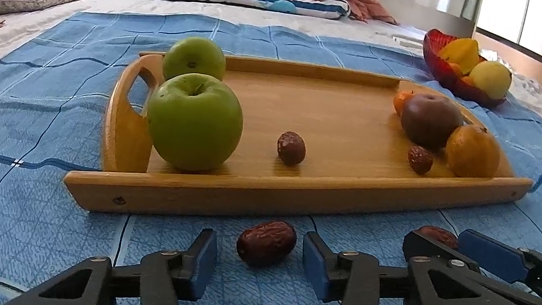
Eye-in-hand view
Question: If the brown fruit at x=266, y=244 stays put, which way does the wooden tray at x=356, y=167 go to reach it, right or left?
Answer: left

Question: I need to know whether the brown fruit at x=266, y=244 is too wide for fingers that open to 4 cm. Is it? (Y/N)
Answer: N

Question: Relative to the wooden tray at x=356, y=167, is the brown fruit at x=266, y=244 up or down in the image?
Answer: down

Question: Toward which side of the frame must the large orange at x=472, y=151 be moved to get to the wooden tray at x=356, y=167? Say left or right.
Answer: left

